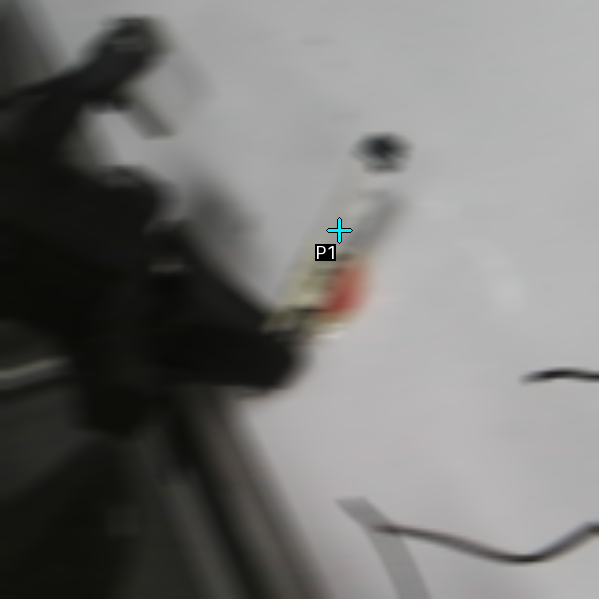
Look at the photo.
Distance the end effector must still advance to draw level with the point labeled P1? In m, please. 0.202 m
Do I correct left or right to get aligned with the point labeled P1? left
